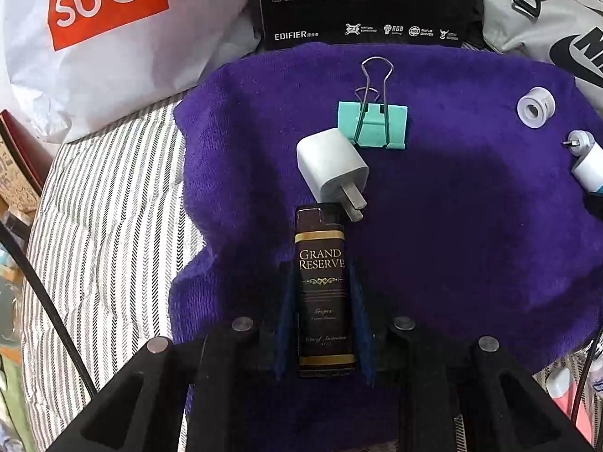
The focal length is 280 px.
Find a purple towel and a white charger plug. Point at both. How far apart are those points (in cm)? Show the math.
Purple towel: at (478, 233), depth ≈ 13.8 cm
White charger plug: at (334, 171), depth ≈ 12.7 cm
Gap in the image plane ≈ 8.8 cm
Depth gap = 13.8 - 12.7 = 1.1 cm
Straight-line distance = √(gap in the image plane² + depth gap²) = √(8.8² + 1.1²) = 8.9 cm
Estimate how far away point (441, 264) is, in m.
0.130
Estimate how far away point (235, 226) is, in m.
0.109
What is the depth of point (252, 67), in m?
0.164
